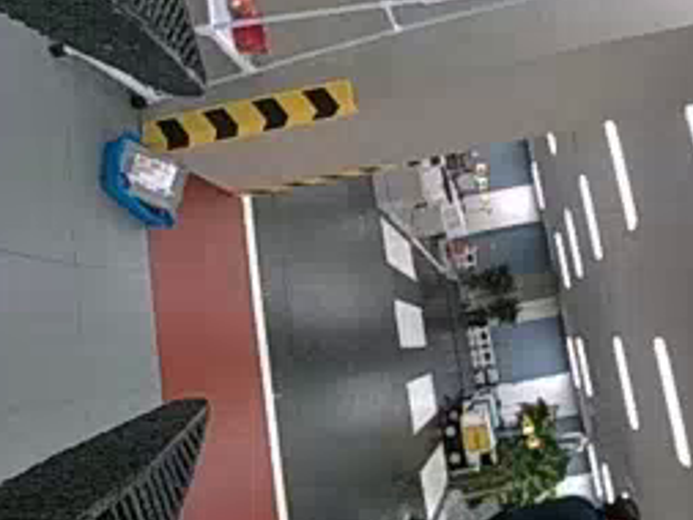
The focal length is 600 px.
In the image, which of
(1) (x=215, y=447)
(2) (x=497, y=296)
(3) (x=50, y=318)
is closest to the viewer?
(3) (x=50, y=318)

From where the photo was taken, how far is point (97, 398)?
1.84 metres

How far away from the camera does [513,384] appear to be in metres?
13.13

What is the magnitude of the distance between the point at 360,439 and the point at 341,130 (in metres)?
2.79

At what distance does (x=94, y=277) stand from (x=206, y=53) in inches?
35.43

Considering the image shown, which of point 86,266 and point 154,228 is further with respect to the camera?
point 154,228

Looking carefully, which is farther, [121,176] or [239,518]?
[239,518]

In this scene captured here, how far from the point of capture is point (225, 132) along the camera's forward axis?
2276 mm

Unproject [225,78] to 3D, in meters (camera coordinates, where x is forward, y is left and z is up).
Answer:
(2.172, 0.414, 0.644)

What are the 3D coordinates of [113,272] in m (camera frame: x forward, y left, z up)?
(2.019, 0.721, -0.037)

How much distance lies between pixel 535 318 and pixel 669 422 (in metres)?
7.32

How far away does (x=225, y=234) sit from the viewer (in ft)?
9.42

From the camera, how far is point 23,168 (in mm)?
1732

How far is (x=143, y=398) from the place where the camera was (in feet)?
6.73

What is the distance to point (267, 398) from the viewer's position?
2.97 meters

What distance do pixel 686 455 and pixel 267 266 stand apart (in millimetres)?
4672

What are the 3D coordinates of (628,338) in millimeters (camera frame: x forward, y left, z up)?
(7195, -3617, -1013)

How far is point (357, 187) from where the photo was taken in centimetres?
590.8

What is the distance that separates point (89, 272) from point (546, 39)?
163.5cm

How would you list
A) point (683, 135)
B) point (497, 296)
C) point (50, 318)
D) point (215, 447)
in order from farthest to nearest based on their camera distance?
point (497, 296), point (683, 135), point (215, 447), point (50, 318)

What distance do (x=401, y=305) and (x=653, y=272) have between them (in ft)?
9.49

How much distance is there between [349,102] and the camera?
7.012ft

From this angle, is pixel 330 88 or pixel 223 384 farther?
pixel 223 384
